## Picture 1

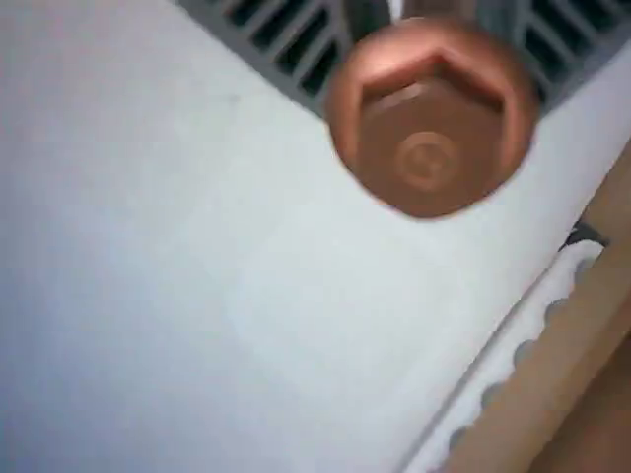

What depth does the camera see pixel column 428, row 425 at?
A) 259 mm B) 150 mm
A)
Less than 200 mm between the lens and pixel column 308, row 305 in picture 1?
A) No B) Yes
A)
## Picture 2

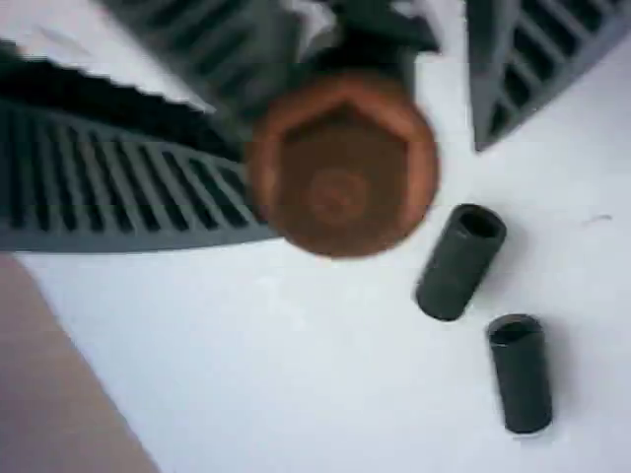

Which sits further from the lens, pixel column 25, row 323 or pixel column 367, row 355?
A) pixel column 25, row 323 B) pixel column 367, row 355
B)
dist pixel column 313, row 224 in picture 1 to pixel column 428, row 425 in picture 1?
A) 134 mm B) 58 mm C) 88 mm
A)
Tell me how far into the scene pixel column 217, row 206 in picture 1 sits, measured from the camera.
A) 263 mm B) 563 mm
A)
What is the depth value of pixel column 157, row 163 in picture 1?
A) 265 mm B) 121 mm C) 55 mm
A)
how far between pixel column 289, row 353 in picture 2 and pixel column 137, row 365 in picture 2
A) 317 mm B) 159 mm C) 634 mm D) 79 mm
D)
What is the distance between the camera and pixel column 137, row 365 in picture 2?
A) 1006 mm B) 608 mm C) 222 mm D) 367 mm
C)
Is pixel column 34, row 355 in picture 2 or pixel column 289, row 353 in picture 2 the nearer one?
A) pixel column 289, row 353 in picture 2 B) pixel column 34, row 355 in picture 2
B)
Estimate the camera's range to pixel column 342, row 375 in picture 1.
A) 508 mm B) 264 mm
B)
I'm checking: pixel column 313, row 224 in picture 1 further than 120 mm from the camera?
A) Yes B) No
A)
